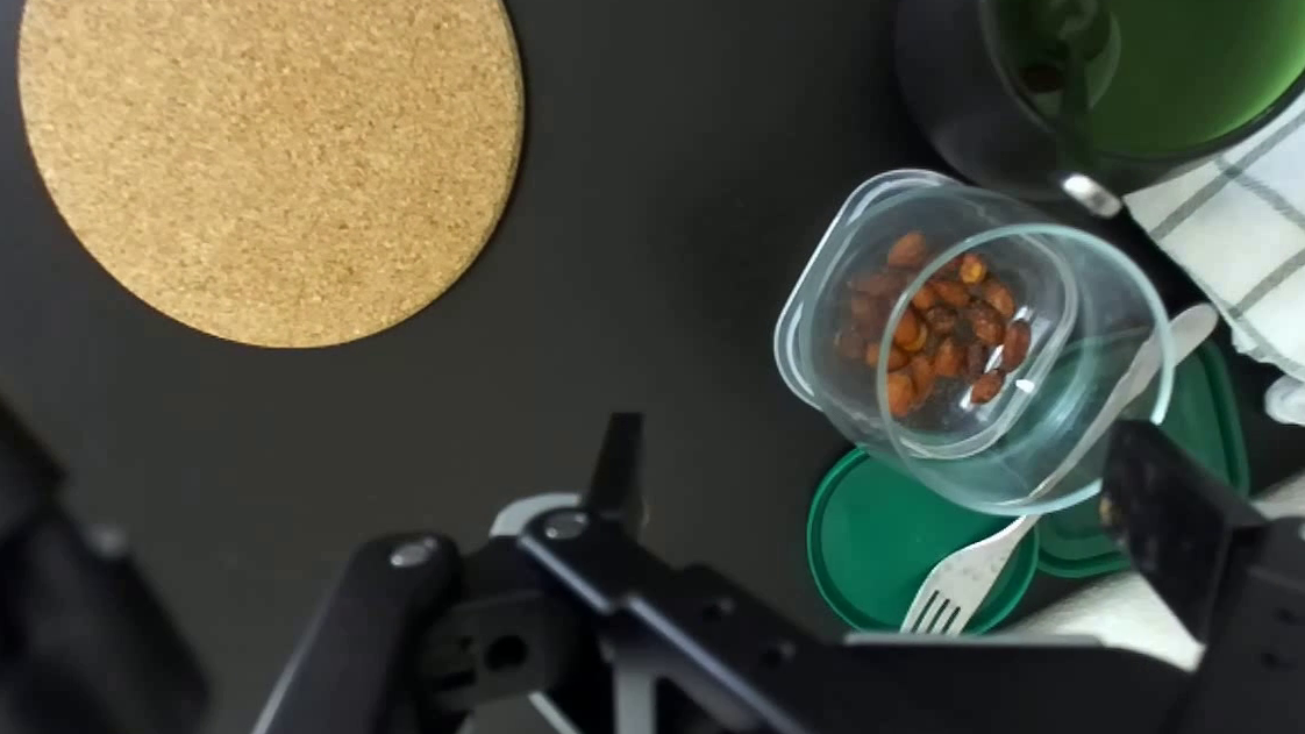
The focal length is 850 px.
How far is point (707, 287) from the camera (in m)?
0.329
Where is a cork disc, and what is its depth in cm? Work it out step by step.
Pixel: (272, 137)
Edge pixels: (26, 138), (521, 138)
Span in the image = 521 - 26 = 495 px
Actual span ≈ 18.7 cm
Depth = focal length * actual span / span in the image = 850 * 18.7 / 495 = 32.1 cm
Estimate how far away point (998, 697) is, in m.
0.087
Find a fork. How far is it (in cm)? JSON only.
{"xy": [969, 574], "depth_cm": 33.6}
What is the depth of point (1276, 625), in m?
0.089
